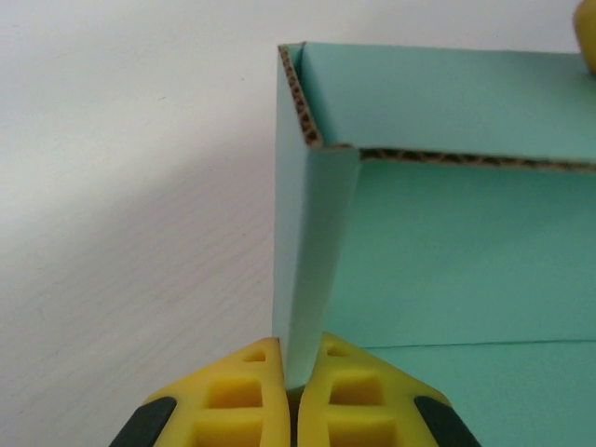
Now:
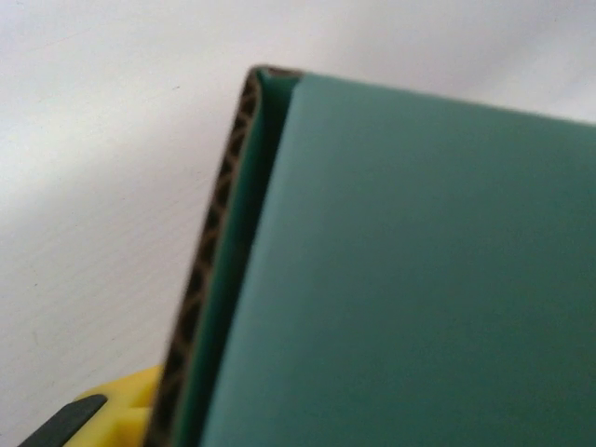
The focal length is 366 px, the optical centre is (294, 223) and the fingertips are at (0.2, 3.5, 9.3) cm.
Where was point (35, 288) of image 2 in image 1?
[39, 271]
